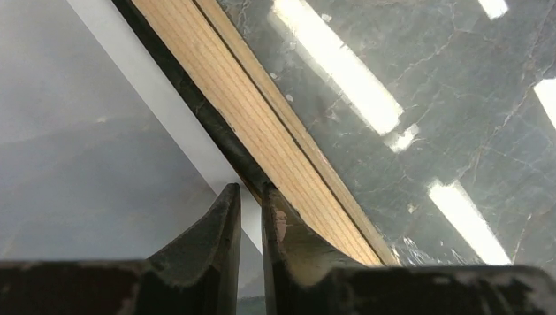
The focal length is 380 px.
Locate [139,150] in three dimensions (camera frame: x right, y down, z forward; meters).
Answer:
(-0.053, -0.003, 0.142)

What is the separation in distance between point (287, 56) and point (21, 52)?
92 mm

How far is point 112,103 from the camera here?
0.441ft

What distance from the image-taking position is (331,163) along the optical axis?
15.6 cm

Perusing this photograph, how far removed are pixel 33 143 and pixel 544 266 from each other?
23.2 centimetres

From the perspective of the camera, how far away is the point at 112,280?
0.033m

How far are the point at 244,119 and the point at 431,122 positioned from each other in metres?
0.074

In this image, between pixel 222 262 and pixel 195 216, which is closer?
pixel 222 262

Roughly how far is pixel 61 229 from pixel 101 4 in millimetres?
91

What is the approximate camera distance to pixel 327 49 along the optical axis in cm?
13.8

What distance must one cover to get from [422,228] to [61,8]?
0.167 m

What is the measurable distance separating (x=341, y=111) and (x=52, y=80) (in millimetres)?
106

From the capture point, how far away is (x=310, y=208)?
0.517 feet

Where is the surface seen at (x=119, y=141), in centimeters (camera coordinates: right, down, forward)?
(-6.0, -0.6, 14.0)

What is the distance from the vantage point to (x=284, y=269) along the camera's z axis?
0.072 m

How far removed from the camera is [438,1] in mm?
136

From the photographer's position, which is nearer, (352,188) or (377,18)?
(377,18)

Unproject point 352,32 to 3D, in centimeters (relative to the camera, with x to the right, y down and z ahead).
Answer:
(2.6, -4.5, 13.6)

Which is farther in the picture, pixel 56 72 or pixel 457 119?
pixel 457 119

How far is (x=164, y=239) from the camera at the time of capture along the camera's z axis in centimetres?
15.9

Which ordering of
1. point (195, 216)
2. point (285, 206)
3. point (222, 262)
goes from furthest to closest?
point (195, 216) → point (285, 206) → point (222, 262)

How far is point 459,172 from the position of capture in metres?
0.165

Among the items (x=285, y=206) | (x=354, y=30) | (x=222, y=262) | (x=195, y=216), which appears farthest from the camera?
(x=195, y=216)
